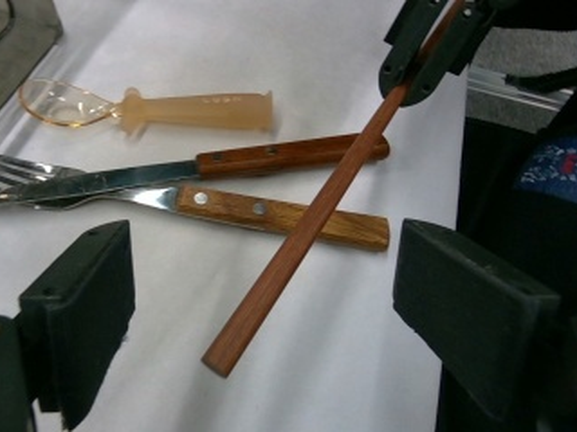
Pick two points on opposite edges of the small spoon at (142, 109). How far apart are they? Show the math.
Physical size ≈ 13.7 cm
Endpoints: (21, 103), (272, 117)
Size in pixels = √((272 - 21)² + (117 - 103)²) = 251 px
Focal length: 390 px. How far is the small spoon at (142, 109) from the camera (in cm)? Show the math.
Distance = focal length · physical size / size in pixels = 390 · 13.7 / 251 = 21.3 cm
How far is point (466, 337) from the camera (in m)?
0.077
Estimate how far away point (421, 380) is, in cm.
16.0
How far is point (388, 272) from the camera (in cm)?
18.0
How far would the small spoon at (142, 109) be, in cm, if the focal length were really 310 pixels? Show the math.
Distance = focal length · physical size / size in pixels = 310 · 13.7 / 251 = 16.9 cm
